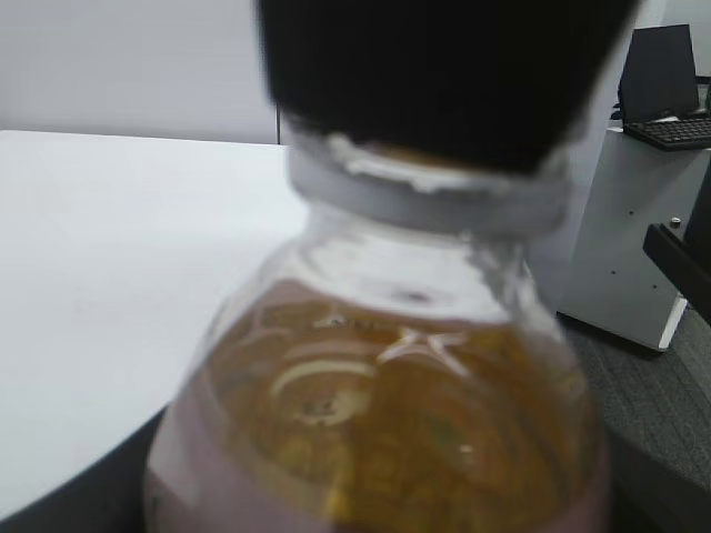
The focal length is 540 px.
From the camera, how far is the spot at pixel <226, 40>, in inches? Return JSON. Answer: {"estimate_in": 23.7}
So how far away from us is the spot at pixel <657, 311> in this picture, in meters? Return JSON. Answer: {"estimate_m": 1.207}
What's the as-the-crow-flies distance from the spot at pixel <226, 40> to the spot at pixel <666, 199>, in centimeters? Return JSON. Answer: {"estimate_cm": 93.2}
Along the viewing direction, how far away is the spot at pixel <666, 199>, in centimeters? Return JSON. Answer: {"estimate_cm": 111.4}
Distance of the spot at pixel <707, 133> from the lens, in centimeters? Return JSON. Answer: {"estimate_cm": 109.2}
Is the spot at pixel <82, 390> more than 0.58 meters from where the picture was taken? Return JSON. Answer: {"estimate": false}
